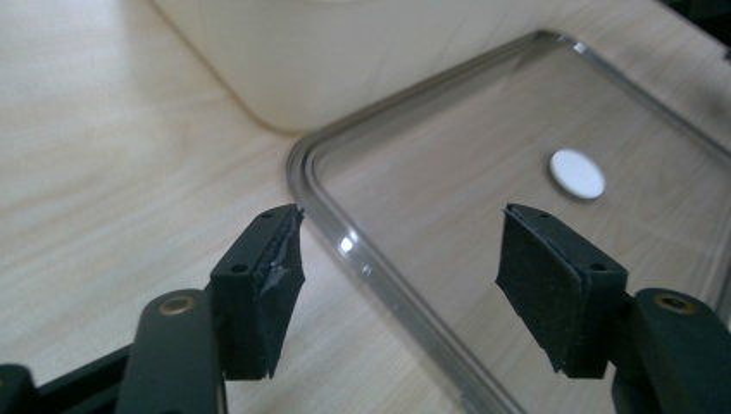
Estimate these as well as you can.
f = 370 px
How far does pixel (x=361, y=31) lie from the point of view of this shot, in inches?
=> roughly 5.7 in
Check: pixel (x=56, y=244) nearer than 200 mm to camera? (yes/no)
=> yes
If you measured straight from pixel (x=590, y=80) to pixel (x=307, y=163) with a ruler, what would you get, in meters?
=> roughly 0.258 m
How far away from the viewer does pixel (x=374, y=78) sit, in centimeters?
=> roughly 18.4 cm
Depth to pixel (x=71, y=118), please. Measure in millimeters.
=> roughly 158 mm
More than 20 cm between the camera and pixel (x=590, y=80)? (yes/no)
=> yes
